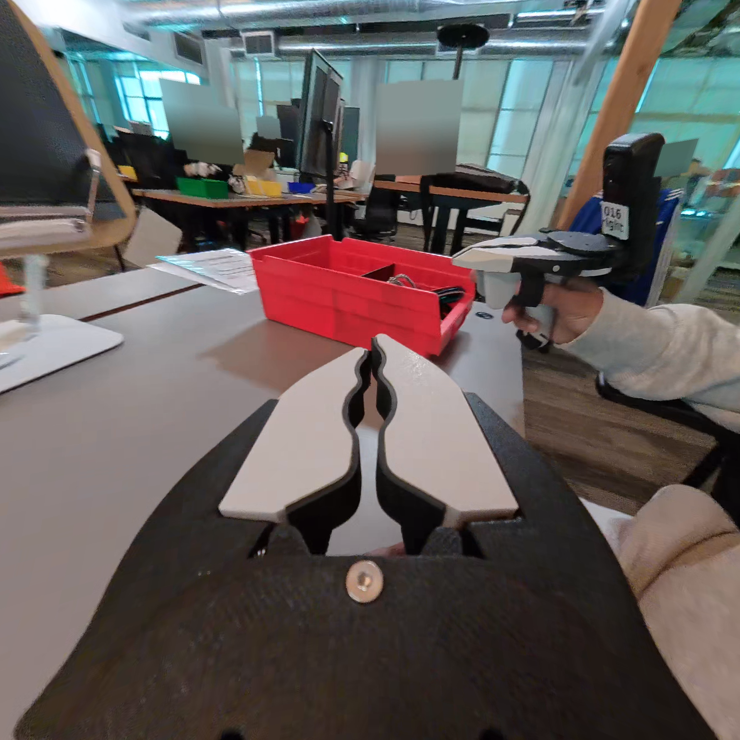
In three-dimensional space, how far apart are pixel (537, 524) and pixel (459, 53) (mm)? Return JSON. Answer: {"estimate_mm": 3691}
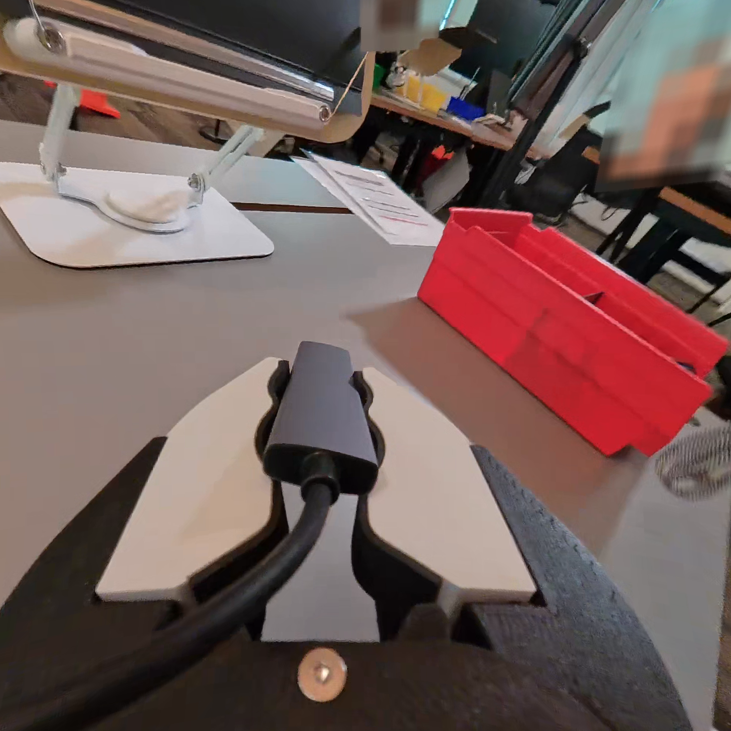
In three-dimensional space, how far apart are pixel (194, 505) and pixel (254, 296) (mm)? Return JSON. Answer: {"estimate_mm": 315}
